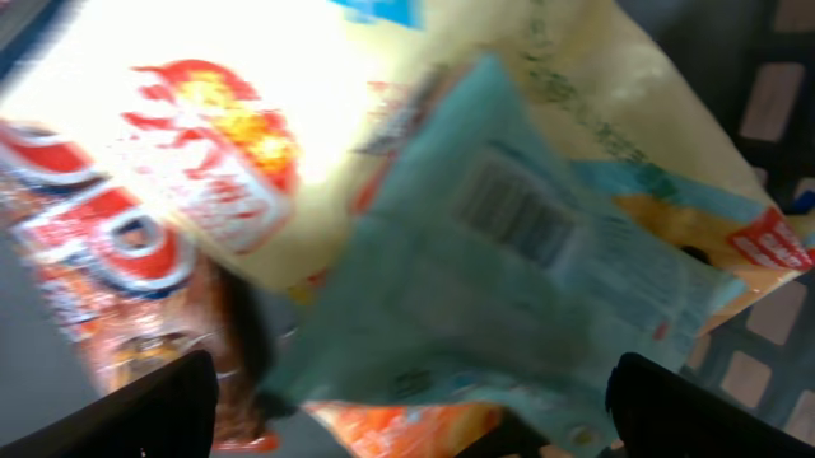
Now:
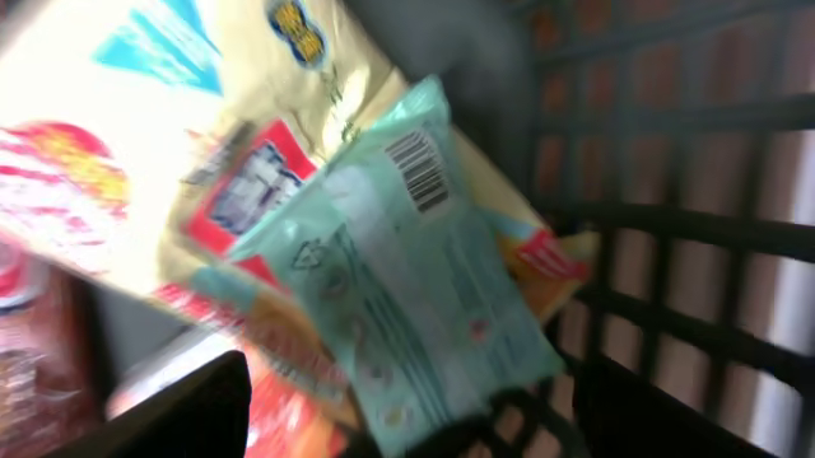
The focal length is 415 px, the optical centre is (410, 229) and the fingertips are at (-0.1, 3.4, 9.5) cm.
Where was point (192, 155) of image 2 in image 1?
[373, 117]
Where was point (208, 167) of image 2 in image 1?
[390, 131]
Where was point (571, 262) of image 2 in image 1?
[803, 250]
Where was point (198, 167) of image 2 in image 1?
[378, 132]
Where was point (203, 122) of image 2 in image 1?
[388, 69]
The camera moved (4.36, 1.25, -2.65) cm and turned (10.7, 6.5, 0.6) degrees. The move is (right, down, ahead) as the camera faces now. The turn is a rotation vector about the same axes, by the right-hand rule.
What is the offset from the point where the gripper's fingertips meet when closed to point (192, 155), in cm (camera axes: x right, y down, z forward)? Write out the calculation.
In image 1: (373, 117)
Lens distortion: small
With the camera's turn undone = (373, 117) rotated by (-10.7, -6.5, -0.6) degrees = (326, 197)
Shift in x = 326 - 192 = 134 px
Pixels from centre = 326 - 410 = -84 px
Depth = (focal length × move right - pixels from centre × move ahead) / shift = (415 × 4.36 - (-84) × (-2.65)) / 134 = (1809.4 - 222.6) / 134 = 1586.8 / 134 = 11.8 cm
Right of the camera = (x - centre x) × depth / focal length = (192 - 410) × 11.8 / 415 = -6.2 cm
Down from the camera = (y - centre y) × depth / focal length = (155 - 229) × 11.8 / 415 = -2.1 cm
From the fingertips = (right, down, depth) - fingertips = (-6.2, -2.1, 11.8) - (-0.1, 3.4, 9.5) = (-6.1, -5.5, 2.3) cm
Would the fingertips close on that exact spot? no
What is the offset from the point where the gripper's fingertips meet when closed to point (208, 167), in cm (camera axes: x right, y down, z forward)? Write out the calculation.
In image 1: (390, 131)
Lens distortion: small
With the camera's turn undone = (390, 131) rotated by (-10.7, -6.5, -0.6) degrees = (343, 210)
Shift in x = 343 - 208 = 135 px
Pixels from centre = 343 - 410 = -67 px
Depth = (focal length × move right - pixels from centre × move ahead) / shift = (415 × 4.36 - (-67) × (-2.65)) / 135 = (1809.4 - 177.55) / 135 = 1631.85 / 135 = 12.1 cm
Right of the camera = (x - centre x) × depth / focal length = (208 - 410) × 12.1 / 415 = -5.9 cm
Down from the camera = (y - centre y) × depth / focal length = (167 - 229) × 12.1 / 415 = -1.8 cm
From the fingertips = (right, down, depth) - fingertips = (-5.9, -1.8, 12.1) - (-0.1, 3.4, 9.5) = (-5.8, -5.2, 2.6) cm
Would the fingertips close on that exact spot? no
